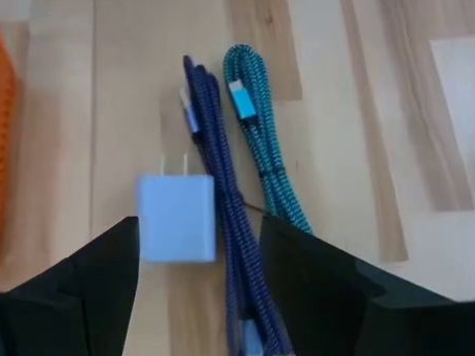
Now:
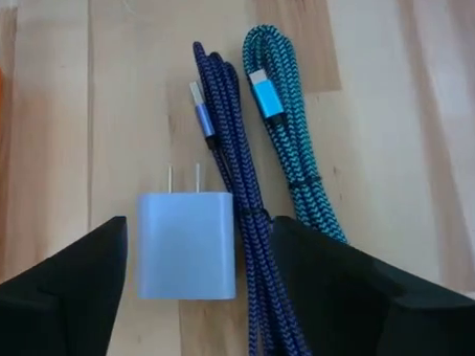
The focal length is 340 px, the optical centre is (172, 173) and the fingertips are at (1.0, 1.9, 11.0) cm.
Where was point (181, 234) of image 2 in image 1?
[171, 209]
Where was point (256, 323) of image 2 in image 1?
[233, 292]
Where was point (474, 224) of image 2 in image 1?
[404, 208]
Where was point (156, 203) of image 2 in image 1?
[150, 184]
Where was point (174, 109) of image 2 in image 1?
[165, 109]
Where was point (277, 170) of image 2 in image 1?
[249, 160]
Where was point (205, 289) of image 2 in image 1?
[191, 253]
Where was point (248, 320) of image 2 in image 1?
[225, 286]
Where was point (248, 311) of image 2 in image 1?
[226, 279]
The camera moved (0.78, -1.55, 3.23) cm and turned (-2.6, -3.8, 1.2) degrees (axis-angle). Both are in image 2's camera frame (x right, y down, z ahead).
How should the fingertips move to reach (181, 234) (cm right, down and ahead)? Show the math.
In image 1: (171, 209)
Lens distortion: small
Without the rotation = (171, 209) rotated by (2.6, 3.8, -1.2) degrees = (194, 193)
Disparity in y = 193 - 234 = -41 px
Pixels from centre = 193 - 173 = 20 px
Depth = (focal length × move down - pixels from centre × move ahead) / disparity = (340 × (-1.55) - 20 × 3.23) / (-41) = (-527 - 64.6) / (-41) = -591.6 / (-41) = 14.4 cm
Right of the camera = (x - centre x) × depth / focal length = (181 - 172) × 14.4 / 340 = 0.4 cm
Down from the camera = (y - centre y) × depth / focal length = (234 - 173) × 14.4 / 340 = 2.6 cm
From the fingertips = (right, down, depth) - fingertips = (0.4, 2.6, 14.4) - (1.0, 1.9, 11.0) = (-0.6, 0.7, 3.4) cm
Would the fingertips close on that exact spot? no
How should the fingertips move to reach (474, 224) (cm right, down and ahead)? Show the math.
In image 1: (404, 208)
Lens distortion: small
Without the rotation = (404, 208) rotated by (2.6, 3.8, -1.2) degrees = (438, 188)
Disparity in x = 438 - 474 = -36 px
Pixels from centre = 438 - 172 = 266 px
Depth = (focal length × move right - pixels from centre × move ahead) / disparity = (340 × 0.78 - 266 × 3.23) / (-36) = (265.2 - 859.18) / (-36) = -593.98 / (-36) = 16.5 cm
Right of the camera ≈ 14.9 cm
Down from the camera ≈ 2.5 cm
From the fingertips = (right, down, depth) - fingertips = (14.9, 2.5, 16.5) - (1.0, 1.9, 11.0) = (13.9, 0.6, 5.5) cm
Would the fingertips close on that exact spot? no
